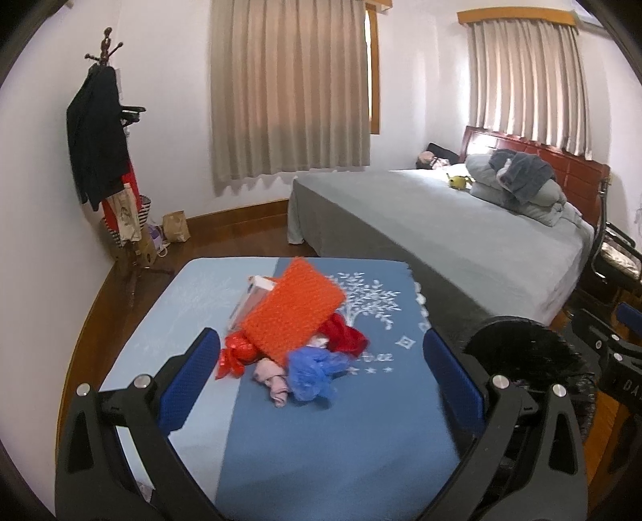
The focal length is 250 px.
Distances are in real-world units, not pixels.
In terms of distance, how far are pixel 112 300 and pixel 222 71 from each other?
1.928 m

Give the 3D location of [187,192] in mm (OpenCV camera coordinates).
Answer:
(-1203, -633, 1896)

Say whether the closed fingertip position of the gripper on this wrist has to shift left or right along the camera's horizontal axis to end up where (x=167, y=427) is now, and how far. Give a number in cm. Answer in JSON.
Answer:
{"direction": "left", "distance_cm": 5.3}

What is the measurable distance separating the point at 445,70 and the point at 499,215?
2495mm

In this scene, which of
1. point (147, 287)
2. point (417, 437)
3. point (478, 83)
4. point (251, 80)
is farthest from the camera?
point (478, 83)

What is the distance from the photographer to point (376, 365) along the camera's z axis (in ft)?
1.155

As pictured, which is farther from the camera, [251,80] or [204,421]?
[251,80]

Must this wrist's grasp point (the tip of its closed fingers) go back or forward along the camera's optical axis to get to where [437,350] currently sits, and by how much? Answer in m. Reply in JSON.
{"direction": "back", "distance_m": 0.035}

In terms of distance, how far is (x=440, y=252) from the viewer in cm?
76.2

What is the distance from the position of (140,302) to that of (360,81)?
265.4cm

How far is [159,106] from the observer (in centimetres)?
138.7

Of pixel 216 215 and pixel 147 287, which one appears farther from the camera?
pixel 216 215

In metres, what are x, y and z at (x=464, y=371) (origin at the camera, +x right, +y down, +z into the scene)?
(0.052, 0.040, 0.074)

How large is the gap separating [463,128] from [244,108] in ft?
7.998

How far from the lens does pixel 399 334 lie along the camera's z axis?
405 mm

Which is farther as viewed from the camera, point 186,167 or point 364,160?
point 364,160

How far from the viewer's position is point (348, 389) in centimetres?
31.8

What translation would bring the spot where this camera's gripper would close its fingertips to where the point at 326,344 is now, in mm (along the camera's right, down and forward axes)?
(4, 87, 230)

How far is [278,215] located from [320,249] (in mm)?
964

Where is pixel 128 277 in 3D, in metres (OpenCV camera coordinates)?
(-1.451, 0.106, 1.416)

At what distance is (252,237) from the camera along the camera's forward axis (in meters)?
2.021

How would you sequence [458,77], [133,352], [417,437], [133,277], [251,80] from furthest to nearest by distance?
[458,77] > [251,80] > [133,277] > [133,352] > [417,437]

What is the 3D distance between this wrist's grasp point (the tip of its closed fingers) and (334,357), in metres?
0.210

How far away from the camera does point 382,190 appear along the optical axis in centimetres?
138.1

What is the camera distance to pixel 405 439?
0.794ft

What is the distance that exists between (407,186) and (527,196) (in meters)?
0.815

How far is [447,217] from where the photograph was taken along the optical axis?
1035mm
